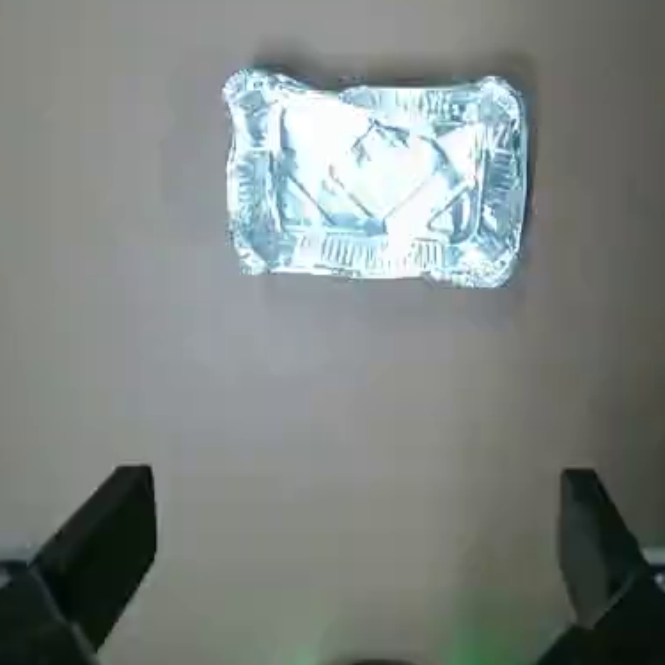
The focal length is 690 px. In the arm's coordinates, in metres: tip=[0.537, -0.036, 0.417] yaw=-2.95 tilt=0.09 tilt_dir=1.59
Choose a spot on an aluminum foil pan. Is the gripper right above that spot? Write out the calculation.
Aluminum foil pan: at (362, 183)
Where the gripper would land: (404, 212)
Error right in the picture ≈ -0.032 m
Error up in the picture ≈ 0.025 m
Picture right, in the arm's axes = (cos(yaw), sin(yaw)) = (cos(-2.95), sin(-2.95)) = (-0.982, -0.190)
Picture up, in the arm's axes = (-sin(yaw), cos(yaw)) = (0.190, -0.982)
Move = error right × picture right + error up × picture up = -0.032 × (-0.982, -0.190) + 0.025 × (0.190, -0.982) = (0.036, -0.018) m
Target = tip + move = (0.537, -0.036) + (0.036, -0.018) = (0.573, -0.054) m
Distance to move = √(0.036² + (-0.018)²) = 0.040 m
Lined up (within 0.02 m)? 0.040 ≥ 0.02, so no
